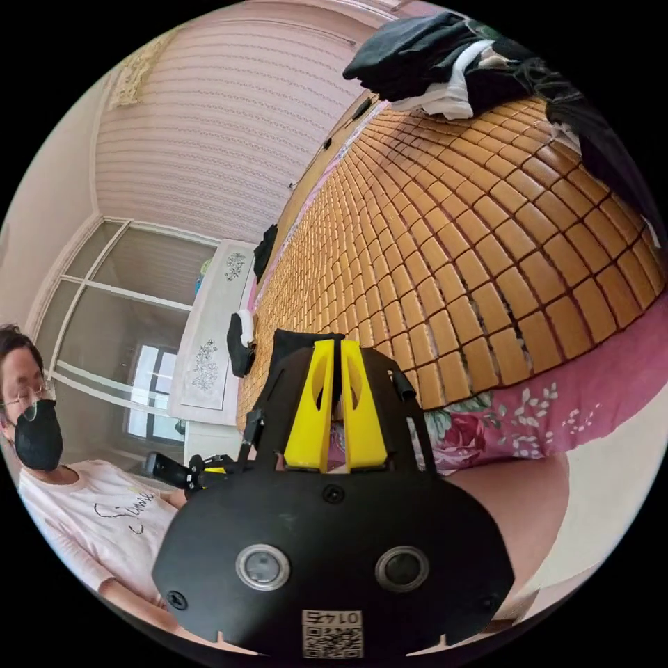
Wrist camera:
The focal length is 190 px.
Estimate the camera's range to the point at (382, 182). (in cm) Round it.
roughly 25cm
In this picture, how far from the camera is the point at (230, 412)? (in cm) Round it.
roughly 120cm
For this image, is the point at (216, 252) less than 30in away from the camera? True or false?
false
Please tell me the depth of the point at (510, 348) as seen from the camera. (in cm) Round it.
roughly 9cm
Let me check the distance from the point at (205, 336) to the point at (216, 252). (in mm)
roughly 842mm
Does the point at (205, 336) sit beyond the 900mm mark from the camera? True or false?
true
